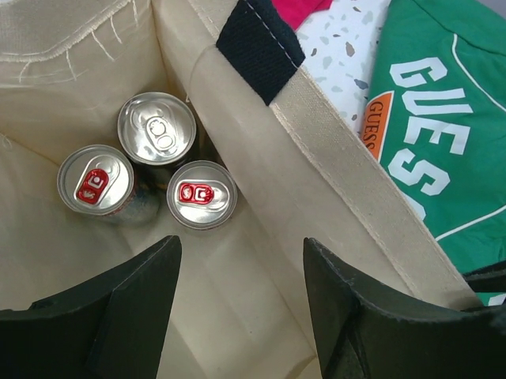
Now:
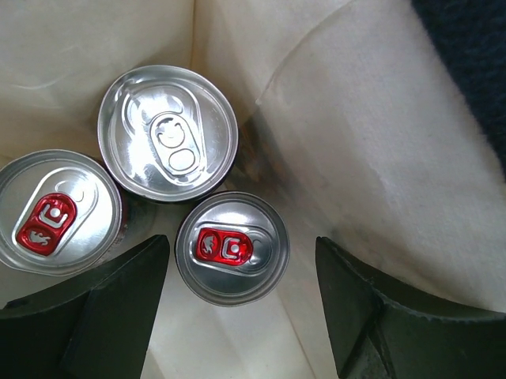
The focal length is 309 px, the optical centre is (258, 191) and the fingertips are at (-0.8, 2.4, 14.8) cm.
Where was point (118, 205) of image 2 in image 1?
[131, 173]
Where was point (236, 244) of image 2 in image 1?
[203, 192]
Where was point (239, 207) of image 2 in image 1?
[202, 167]
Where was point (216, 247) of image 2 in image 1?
[191, 194]
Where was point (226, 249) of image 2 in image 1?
[197, 195]
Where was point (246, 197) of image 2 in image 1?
[206, 164]
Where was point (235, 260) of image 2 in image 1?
[203, 201]
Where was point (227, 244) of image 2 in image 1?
[197, 192]
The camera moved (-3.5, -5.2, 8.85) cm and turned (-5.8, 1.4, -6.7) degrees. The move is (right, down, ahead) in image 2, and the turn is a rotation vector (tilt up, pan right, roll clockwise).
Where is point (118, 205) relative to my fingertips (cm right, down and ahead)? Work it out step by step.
Same point in image 1: (131, 173)
Lens distortion: small
Without the rotation = (131, 173) rotated by (5.8, -1.4, 6.7) degrees = (125, 125)
Parallax in y = 125 - 205 = -80 px
Pixels from centre = 125 - 191 = -66 px
Depth = (focal length * move down - pixels from centre * move ahead) / parallax = (309 * (-5.2) - (-66) * 8.85) / (-80) = (-1606.8 - (-584.1)) / (-80) = -1022.7 / (-80) = 12.8 cm
Right of the camera = (x - centre x) * depth / focal length = (118 - 258) * 12.8 / 309 = -5.8 cm
Down from the camera = (y - centre y) * depth / focal length = (205 - 191) * 12.8 / 309 = 0.6 cm
From the fingertips = (right, down, depth) - fingertips = (-5.8, 0.6, 12.8) - (-0.8, 2.4, 14.8) = (-5.0, -1.8, -2.0) cm
Between the fingers? no
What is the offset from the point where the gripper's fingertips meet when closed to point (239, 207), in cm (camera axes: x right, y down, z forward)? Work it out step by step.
Same point in image 1: (202, 167)
Lens distortion: small
Without the rotation = (202, 167) rotated by (5.8, -1.4, 6.7) degrees = (198, 128)
Parallax in y = 128 - 207 = -79 px
Pixels from centre = 128 - 191 = -63 px
Depth = (focal length * move down - pixels from centre * move ahead) / parallax = (309 * (-5.2) - (-63) * 8.85) / (-79) = (-1606.8 - (-557.55)) / (-79) = -1049.25 / (-79) = 13.3 cm
Right of the camera = (x - centre x) * depth / focal length = (239 - 258) * 13.3 / 309 = -0.8 cm
Down from the camera = (y - centre y) * depth / focal length = (207 - 191) * 13.3 / 309 = 0.7 cm
From the fingertips = (right, down, depth) - fingertips = (-0.8, 0.7, 13.3) - (-0.8, 2.4, 14.8) = (0.0, -1.7, -1.5) cm
Between the fingers? no
